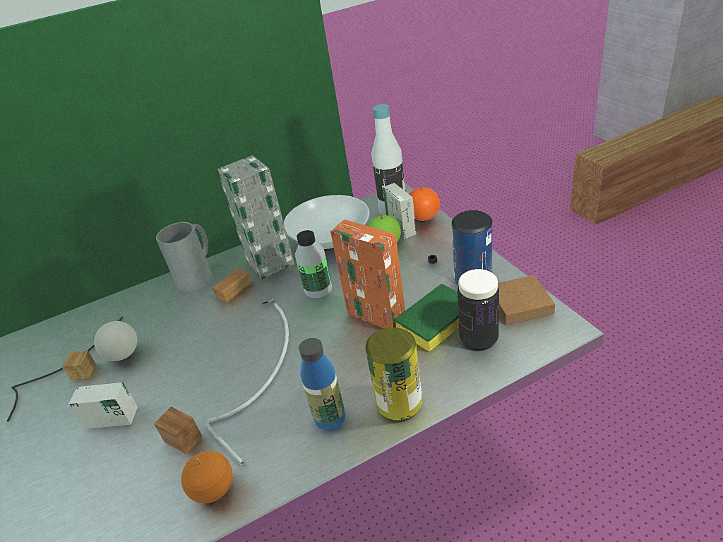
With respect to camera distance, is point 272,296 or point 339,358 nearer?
point 339,358

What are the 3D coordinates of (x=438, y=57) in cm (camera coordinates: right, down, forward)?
(54.1, -149.6, 396.7)

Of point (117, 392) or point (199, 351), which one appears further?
point (199, 351)

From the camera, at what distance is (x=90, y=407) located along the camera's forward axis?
32.28 inches

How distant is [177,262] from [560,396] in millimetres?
1112

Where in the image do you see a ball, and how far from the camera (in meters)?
(115, 341), 0.919 meters

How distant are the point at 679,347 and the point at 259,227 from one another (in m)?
1.326

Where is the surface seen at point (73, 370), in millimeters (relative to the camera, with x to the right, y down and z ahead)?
(-471, 162, 925)

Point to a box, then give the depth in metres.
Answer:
(256, 215), 1.011 metres

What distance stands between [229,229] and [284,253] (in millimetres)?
537

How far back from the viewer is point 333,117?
1.540 metres

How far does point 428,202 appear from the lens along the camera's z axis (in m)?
1.123

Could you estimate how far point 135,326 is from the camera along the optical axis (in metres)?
1.026

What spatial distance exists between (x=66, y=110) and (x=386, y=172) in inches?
28.45

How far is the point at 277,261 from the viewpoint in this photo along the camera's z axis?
1.083 metres

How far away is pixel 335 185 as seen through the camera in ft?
5.422

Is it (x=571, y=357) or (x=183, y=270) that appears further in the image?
(x=183, y=270)

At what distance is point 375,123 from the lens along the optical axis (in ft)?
3.557

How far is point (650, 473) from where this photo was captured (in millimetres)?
1375
